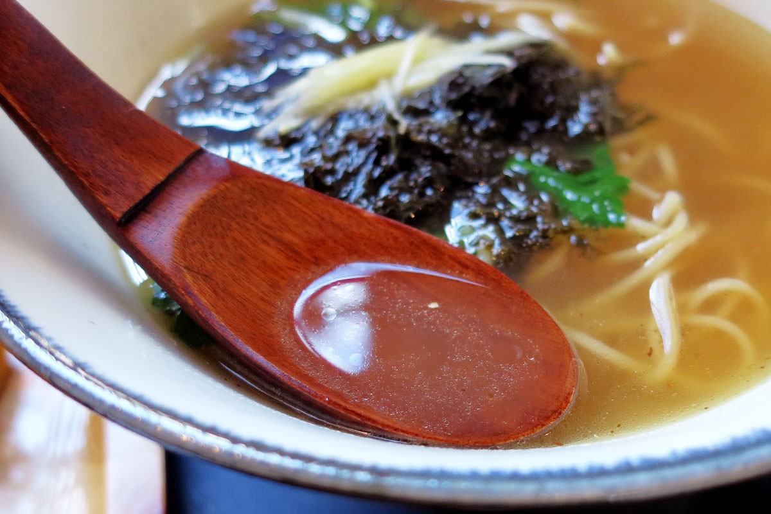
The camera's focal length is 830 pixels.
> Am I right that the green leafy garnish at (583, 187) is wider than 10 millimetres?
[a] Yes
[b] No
a
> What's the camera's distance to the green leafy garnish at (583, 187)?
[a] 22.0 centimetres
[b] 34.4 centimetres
a
